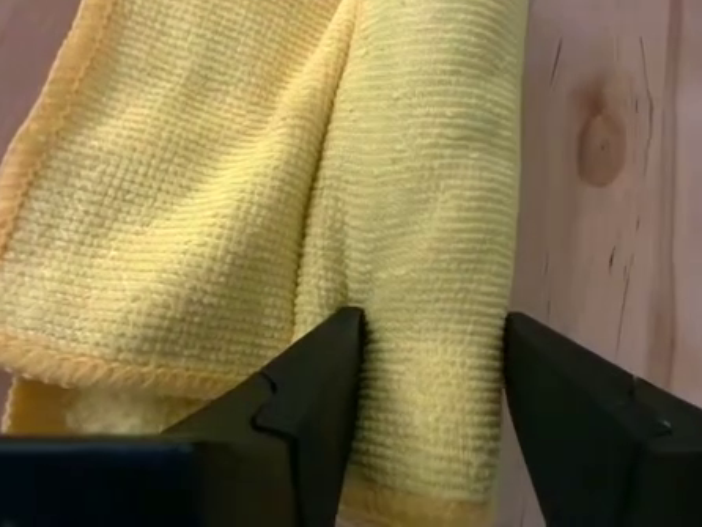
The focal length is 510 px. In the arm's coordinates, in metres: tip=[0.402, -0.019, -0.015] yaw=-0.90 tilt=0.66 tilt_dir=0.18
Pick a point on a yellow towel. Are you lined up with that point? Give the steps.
Yellow towel: pixel (433, 276)
Where the gripper would land, going straight down: (438, 336)
Offset right in the picture ≈ -0.007 m
Offset up in the picture ≈ 0.011 m
Picture right, in the arm's axes = (cos(yaw), sin(yaw)) = (cos(-0.90), sin(-0.90)) = (0.622, -0.783)
Picture up, in the arm's axes = (-sin(yaw), cos(yaw)) = (0.783, 0.622)
Move = offset right * picture right + offset up * picture up = -0.007 * (0.622, -0.783) + 0.011 * (0.783, 0.622) = (0.004, 0.012) m
New position = tip + move = (0.402, -0.019) + (0.004, 0.012) = (0.406, -0.007) m
Distance to move = sqrt(0.004^2 + 0.012^2) = 0.013 m
Lined up (within 0.02 m)? 0.013 < 0.02, so yes
